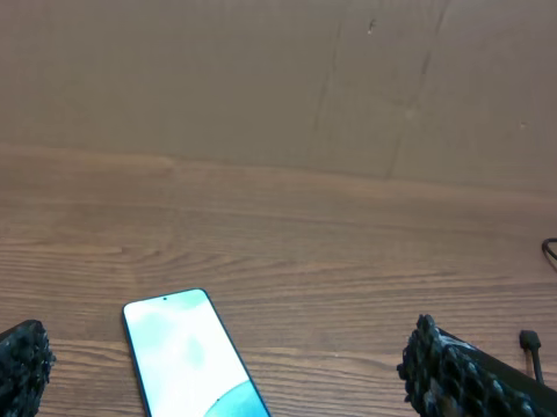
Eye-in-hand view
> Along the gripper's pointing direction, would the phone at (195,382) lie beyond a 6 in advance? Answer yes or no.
No
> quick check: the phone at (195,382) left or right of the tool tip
Left, no doubt.
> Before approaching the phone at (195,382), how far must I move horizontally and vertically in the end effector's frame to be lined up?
Go 1.0 in to the left and 6.0 in down.
